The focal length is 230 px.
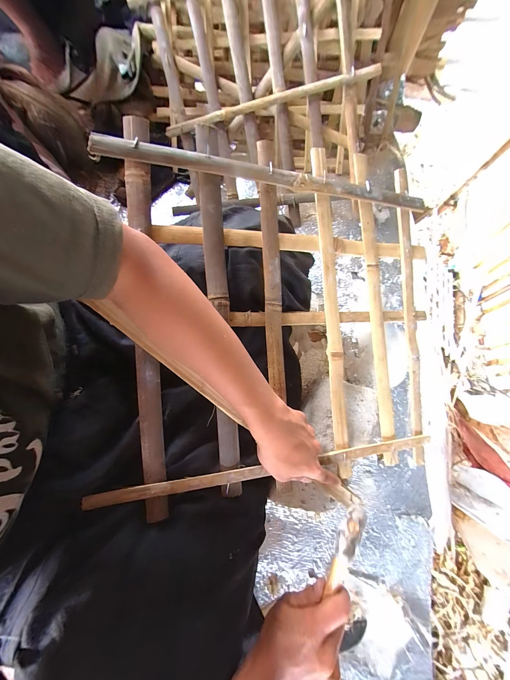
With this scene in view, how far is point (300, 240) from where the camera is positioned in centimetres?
36.6

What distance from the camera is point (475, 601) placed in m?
0.780

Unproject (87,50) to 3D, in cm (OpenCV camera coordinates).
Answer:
(-51.5, -88.9, 70.8)

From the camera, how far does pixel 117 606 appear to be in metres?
0.247

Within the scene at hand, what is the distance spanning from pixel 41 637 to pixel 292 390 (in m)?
0.425

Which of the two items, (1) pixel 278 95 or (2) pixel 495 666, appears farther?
(2) pixel 495 666

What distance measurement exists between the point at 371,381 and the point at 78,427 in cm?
51.7

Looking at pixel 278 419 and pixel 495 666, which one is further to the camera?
pixel 495 666

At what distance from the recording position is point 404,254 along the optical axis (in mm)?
407

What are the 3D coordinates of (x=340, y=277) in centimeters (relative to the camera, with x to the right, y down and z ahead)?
(19.8, -14.5, 53.3)

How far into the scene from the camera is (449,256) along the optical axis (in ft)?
4.165

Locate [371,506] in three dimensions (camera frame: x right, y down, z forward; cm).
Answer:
(22.1, 31.6, 43.7)

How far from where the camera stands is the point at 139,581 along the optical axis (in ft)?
0.853

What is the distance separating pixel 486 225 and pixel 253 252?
1.530 meters

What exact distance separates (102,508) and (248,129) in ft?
2.475

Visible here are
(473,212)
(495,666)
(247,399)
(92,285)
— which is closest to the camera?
(92,285)

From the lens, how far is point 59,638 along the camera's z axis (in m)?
0.228

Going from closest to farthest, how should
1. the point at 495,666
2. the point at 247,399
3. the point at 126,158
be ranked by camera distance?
1. the point at 247,399
2. the point at 126,158
3. the point at 495,666

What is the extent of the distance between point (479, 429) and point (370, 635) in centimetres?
84.9

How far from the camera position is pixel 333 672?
244 mm

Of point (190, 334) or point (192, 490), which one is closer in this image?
point (190, 334)

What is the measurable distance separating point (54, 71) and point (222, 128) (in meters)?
0.610

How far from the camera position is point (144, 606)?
9.88 inches
